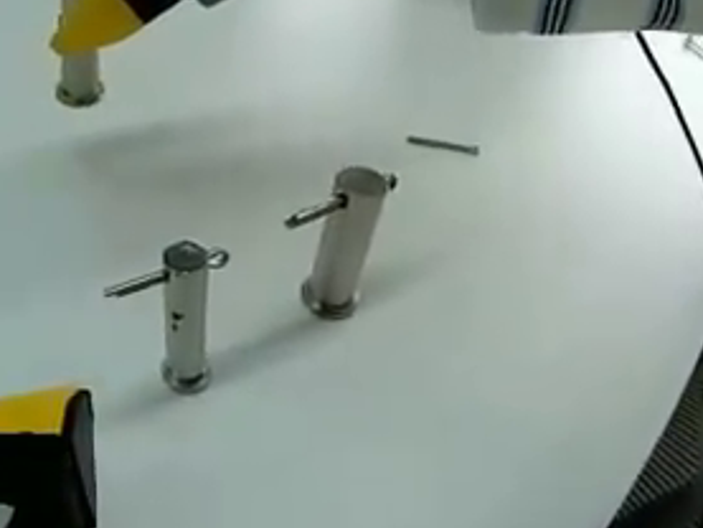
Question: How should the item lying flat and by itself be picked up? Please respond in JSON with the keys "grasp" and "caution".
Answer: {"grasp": "pinch it across its narrow width near the middle", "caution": "approach low and close gently, as it is thin and may roll or slip"}

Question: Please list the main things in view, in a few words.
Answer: Metal cylinders with cross pins, a loose thin pin, yellow-and-black gripper parts, striped fabric, a black cable

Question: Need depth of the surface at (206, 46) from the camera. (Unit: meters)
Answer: 0.387 metres

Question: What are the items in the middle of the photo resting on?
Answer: The upright metal cylinders are standing on a smooth white surface.

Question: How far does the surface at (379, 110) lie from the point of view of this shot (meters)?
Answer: 0.377 metres

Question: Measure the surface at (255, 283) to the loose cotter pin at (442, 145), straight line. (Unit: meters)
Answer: 0.184 metres

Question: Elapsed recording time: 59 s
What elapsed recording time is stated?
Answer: The stated elapsed recording time is 59 seconds.

